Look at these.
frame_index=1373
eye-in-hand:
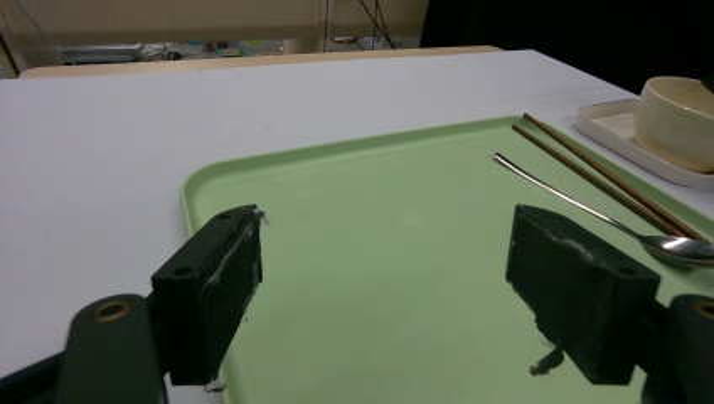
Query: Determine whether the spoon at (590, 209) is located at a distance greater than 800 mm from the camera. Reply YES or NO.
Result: NO
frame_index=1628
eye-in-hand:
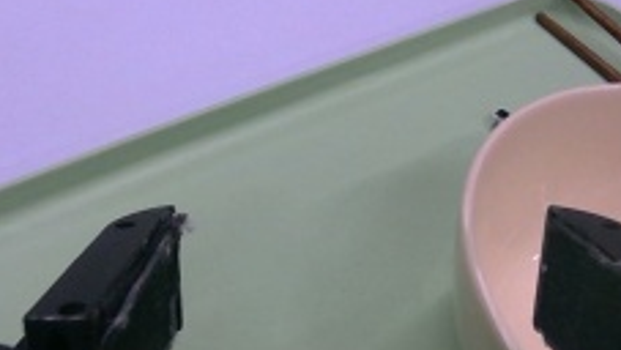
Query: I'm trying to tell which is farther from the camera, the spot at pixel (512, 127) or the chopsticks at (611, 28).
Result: the chopsticks at (611, 28)
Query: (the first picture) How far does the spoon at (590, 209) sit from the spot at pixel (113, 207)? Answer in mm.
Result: about 368 mm
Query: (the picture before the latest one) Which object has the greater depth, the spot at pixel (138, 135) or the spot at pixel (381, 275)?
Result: the spot at pixel (138, 135)
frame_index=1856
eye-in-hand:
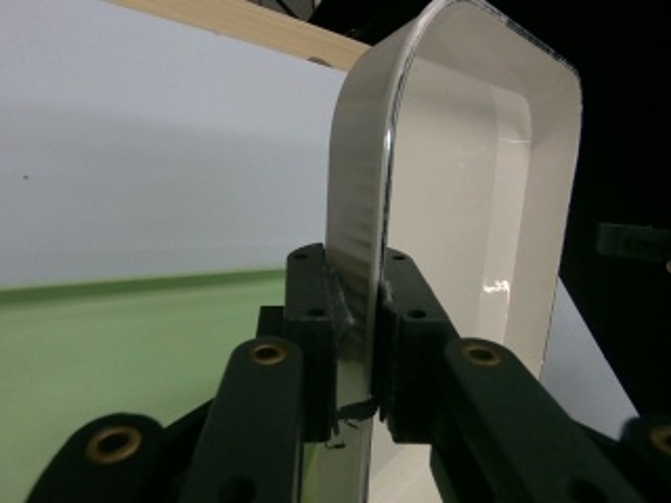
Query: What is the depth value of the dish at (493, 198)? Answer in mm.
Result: about 210 mm
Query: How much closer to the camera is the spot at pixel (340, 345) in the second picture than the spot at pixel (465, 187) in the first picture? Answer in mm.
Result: 124 mm
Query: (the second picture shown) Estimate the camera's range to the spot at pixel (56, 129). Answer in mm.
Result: about 241 mm
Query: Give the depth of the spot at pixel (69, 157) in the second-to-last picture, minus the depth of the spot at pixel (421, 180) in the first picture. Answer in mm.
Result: -78 mm
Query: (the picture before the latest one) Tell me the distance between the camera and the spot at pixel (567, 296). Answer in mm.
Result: about 90 mm
